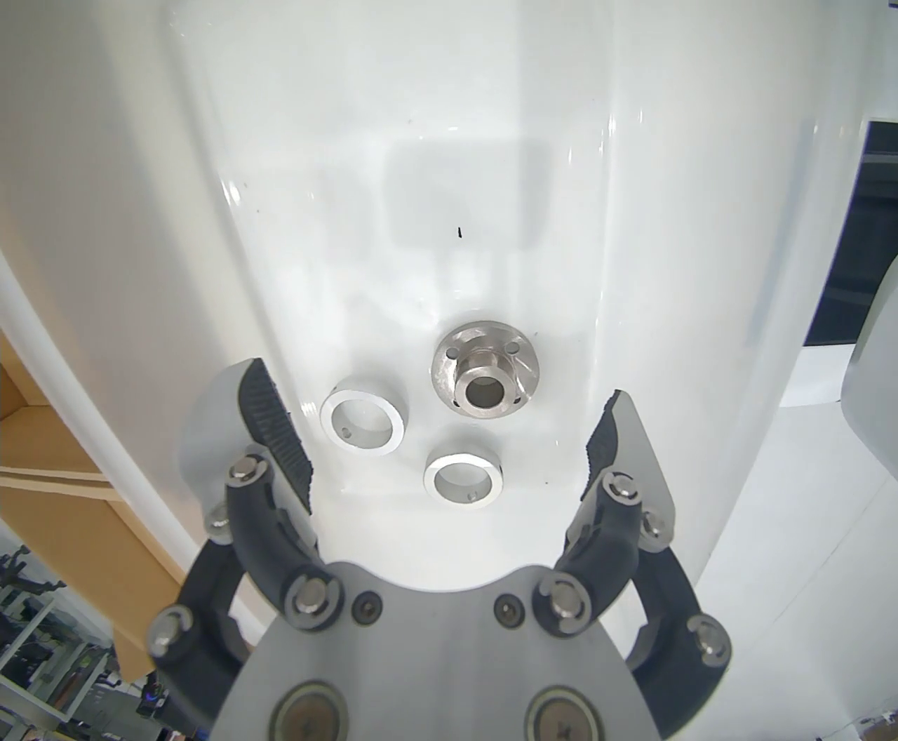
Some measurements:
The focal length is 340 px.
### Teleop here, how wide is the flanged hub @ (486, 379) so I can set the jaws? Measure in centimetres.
5.5 cm

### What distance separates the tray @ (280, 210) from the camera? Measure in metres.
0.153 m

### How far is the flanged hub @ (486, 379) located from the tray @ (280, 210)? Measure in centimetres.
12.6 cm

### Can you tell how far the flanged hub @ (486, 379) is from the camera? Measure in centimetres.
16.6 cm

